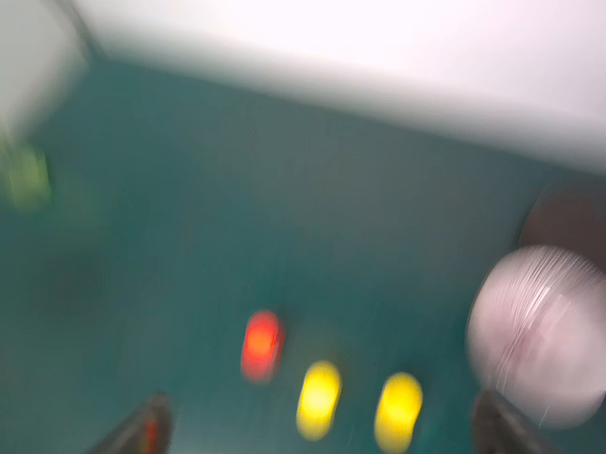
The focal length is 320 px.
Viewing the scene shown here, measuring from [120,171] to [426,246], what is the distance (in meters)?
0.449

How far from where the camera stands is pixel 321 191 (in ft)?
1.386

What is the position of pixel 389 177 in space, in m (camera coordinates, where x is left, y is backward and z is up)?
(-0.116, -0.416, 0.061)

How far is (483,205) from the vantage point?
0.378 m

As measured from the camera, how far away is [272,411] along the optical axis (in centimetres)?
31.8

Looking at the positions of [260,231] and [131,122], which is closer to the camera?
[260,231]

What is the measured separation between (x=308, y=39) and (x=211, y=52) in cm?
18.9

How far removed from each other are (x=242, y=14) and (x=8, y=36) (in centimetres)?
37.6

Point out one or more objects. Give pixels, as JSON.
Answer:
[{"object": "striped grey bowl", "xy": [550, 331]}]

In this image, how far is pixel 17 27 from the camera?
1.762 ft

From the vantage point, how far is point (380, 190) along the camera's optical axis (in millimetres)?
410

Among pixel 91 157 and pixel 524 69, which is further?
pixel 91 157

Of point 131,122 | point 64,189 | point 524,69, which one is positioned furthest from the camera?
point 131,122

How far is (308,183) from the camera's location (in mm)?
430

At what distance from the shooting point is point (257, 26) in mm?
545

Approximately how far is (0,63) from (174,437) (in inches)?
23.92

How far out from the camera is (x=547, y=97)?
387 millimetres

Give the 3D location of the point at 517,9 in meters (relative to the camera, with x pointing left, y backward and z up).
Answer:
(-0.235, -0.339, 0.222)
